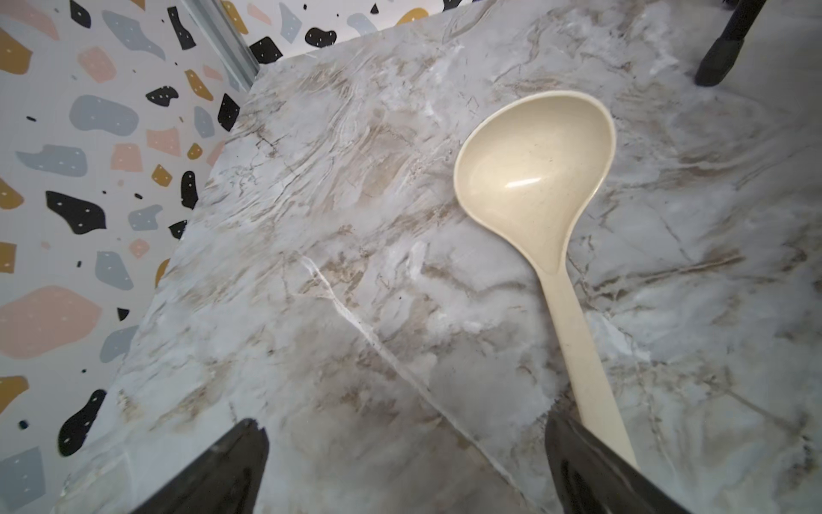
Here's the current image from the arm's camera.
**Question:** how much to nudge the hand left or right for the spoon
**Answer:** 90 mm to the right

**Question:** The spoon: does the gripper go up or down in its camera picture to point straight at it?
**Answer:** Up

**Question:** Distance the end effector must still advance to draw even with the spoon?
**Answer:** 150 mm

